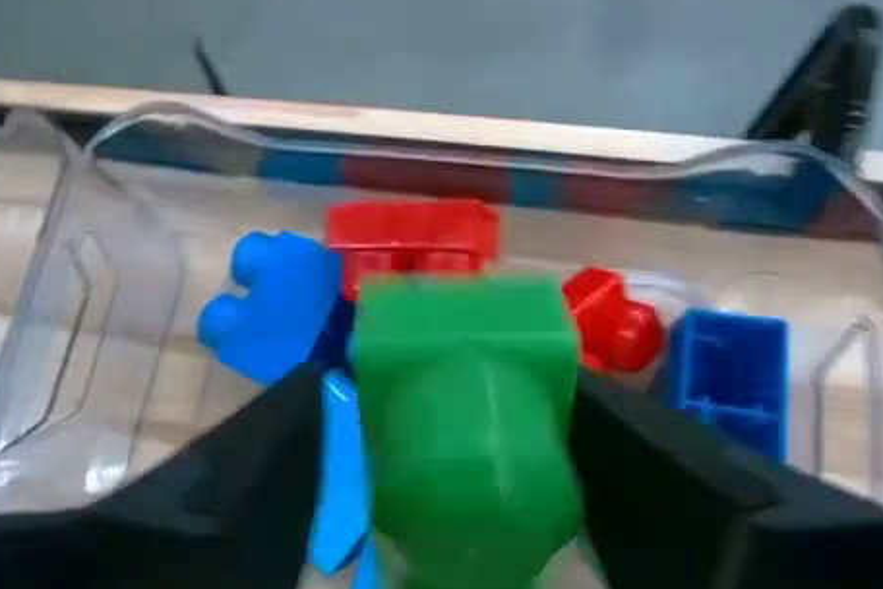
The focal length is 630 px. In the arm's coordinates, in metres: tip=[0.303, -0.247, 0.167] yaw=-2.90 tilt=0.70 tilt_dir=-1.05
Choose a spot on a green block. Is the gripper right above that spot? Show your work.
Green block: at (463, 421)
Spot straight below the gripper: (448, 386)
Gap right in the picture ≈ 0.006 m
Gap up in the picture ≈ -0.008 m
Picture right, in the arm's axes = (cos(yaw), sin(yaw)) = (cos(-2.90), sin(-2.90)) = (-0.971, -0.239)
Picture up, in the arm's axes = (-sin(yaw), cos(yaw)) = (0.239, -0.971)
Move = gap right × picture right + gap up × picture up = 0.006 × (-0.971, -0.239) + (-0.008) × (0.239, -0.971) = (-0.008, 0.006) m
Goal = tip + move = (0.303, -0.247) + (-0.008, 0.006) = (0.295, -0.241) m
Length of the move = √((-0.008)² + 0.006²) = 0.010 m
Lined up (within 0.02 m)? 0.010 < 0.02, so yes
